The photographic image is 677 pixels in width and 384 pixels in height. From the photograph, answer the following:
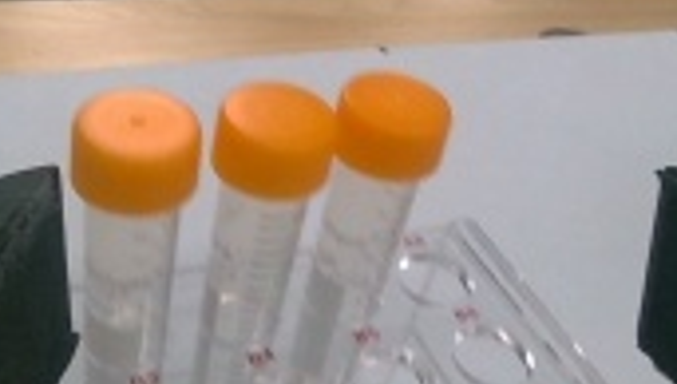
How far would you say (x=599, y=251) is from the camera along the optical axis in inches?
13.33

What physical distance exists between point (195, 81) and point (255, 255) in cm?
22.9

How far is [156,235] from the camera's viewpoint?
142 millimetres

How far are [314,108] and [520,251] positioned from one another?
196 mm

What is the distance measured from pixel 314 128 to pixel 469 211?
0.668 feet

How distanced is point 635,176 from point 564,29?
0.565ft

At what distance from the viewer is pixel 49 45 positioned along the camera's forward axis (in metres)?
0.41

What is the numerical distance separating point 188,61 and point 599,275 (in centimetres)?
21.6

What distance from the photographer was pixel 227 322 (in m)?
0.17

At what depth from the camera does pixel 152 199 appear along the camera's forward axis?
5.27 inches

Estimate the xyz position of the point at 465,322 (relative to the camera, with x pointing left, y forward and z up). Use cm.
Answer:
(-2.7, 18.9, -2.8)

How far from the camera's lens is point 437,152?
0.16 meters

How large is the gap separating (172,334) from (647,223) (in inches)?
9.79

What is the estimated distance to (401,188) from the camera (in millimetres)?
159

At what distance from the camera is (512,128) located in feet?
1.29

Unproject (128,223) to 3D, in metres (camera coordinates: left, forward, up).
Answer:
(0.034, 0.138, -0.005)

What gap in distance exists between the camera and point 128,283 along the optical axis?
0.15 meters

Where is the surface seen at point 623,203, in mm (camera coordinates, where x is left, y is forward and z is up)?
(-117, 366, -5)
